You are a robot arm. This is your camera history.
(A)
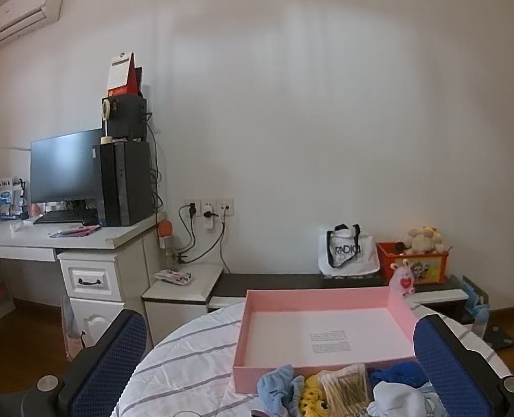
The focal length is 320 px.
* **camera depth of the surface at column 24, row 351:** 1.62 metres.
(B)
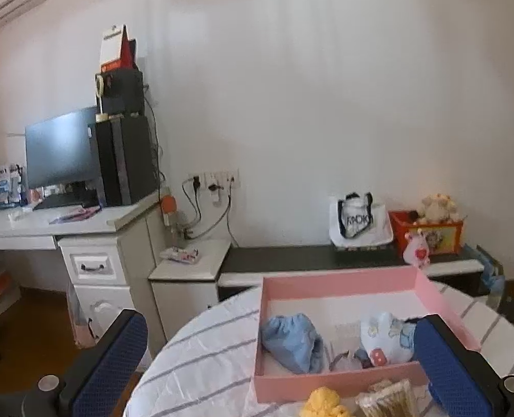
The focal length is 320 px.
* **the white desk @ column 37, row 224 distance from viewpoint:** 1.39 metres.
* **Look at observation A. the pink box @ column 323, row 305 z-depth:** 0.58 metres.
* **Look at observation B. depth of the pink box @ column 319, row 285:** 0.62 metres.
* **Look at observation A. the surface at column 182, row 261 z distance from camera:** 1.93 metres.
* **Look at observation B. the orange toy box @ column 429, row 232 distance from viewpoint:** 1.42 metres.
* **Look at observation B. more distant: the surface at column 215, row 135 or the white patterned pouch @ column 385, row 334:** The surface at column 215, row 135.
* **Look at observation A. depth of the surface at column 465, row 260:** 1.76 metres.
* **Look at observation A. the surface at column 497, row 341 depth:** 1.39 metres.
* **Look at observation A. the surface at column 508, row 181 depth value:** 1.64 metres.
